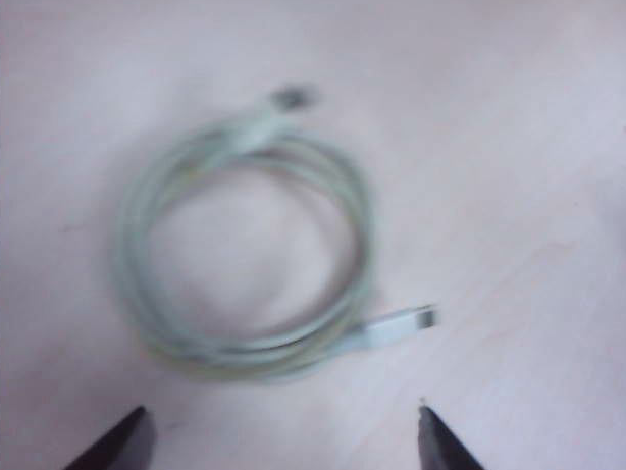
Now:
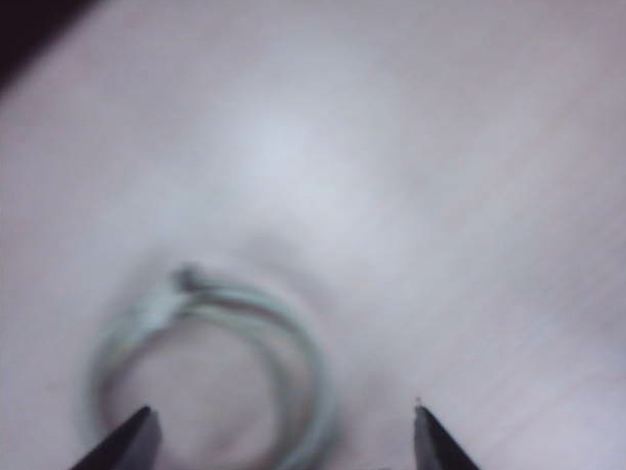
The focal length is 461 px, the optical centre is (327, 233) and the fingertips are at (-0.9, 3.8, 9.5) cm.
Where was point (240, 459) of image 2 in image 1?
[289, 304]
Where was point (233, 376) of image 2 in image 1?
[283, 228]
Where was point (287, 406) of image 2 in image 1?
[335, 255]
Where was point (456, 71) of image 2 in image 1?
out of view
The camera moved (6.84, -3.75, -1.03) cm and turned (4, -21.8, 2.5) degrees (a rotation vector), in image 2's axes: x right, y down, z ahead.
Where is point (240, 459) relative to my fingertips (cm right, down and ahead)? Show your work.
Same point in image 1: (289, 304)
Lens distortion: small
Without the rotation = (289, 304) rotated by (-4, 21.8, -2.5) degrees = (474, 339)
Disparity in x = 474 − 240 = 234 px
Pixels from centre = 474 − 327 = 147 px
Depth = (focal length × move right − pixels from centre × move ahead) ÷ disparity = (461 × 6.84 − 147 × (-1.03)) ÷ 234 = (3153.24 − (-151.41)) ÷ 234 = 3304.65 ÷ 234 = 14.1 cm
Right of the camera = (x − centre x) × depth ÷ focal length = (240 − 327) × 14.1 ÷ 461 = -2.7 cm
Down from the camera = (y − centre y) × depth ÷ focal length = (459 − 233) × 14.1 ÷ 461 = 6.9 cm
Offset = (right, down, depth) − fingertips = (-2.7, 6.9, 14.1) − (-0.9, 3.8, 9.5) = (-1.8, 3.1, 4.6) cm
Between the fingers? no
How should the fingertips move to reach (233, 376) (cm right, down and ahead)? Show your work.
Same point in image 1: (283, 228)
Lens distortion: small
Without the rotation = (283, 228) rotated by (-4, 21.8, -2.5) degrees = (463, 259)
Disparity in x = 463 − 233 = 230 px
Pixels from centre = 463 − 327 = 136 px
Depth = (focal length × move right − pixels from centre × move ahead) ÷ disparity = (461 × 6.84 − 136 × (-1.03)) ÷ 230 = (3153.24 − (-140.08)) ÷ 230 = 3293.32 ÷ 230 = 14.3 cm
Right of the camera = (x − centre x) × depth ÷ focal length = (233 − 327) × 14.3 ÷ 461 = -2.9 cm
Down from the camera = (y − centre y) × depth ÷ focal length = (376 − 233) × 14.3 ÷ 461 = 4.4 cm
Offset = (right, down, depth) − fingertips = (-2.9, 4.4, 14.3) − (-0.9, 3.8, 9.5) = (-2.0, 0.6, 4.8) cm
Between the fingers? no
